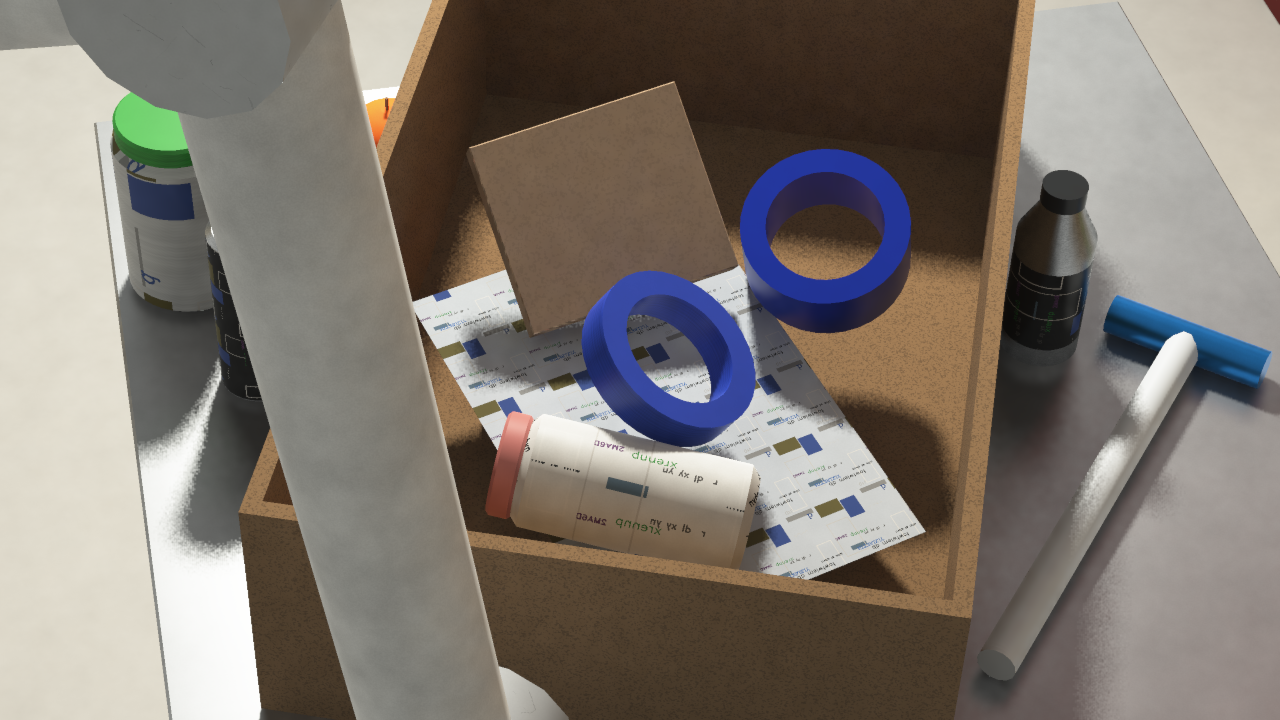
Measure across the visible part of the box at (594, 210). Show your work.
Actual size ≈ 14.1 cm
Edge pixels: (497, 243), (705, 173)
Size in the image = sqrt((705 - 497)^2 + (243 - 173)^2) = 219 px
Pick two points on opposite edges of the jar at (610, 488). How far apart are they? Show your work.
Actual size ≈ 15.3 cm
Edge pixels: (495, 461), (751, 523)
Size in the image = sqrt((751 - 495)^2 + (523 - 461)^2) = 263 px
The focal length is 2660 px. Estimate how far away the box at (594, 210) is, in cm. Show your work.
Depth = focal length * actual size / size in the image = 2660 * 14.1 / 219 = 171.3 cm
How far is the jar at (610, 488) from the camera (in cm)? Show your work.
Depth = focal length * actual size / size in the image = 2660 * 15.3 / 263 = 154.7 cm
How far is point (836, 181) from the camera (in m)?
1.721
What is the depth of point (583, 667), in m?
1.492
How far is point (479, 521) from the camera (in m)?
1.675
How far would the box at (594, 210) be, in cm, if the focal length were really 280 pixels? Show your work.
Depth = focal length * actual size / size in the image = 280 * 14.1 / 219 = 18.0 cm
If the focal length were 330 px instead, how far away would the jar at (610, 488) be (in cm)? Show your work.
Depth = focal length * actual size / size in the image = 330 * 15.3 / 263 = 19.2 cm
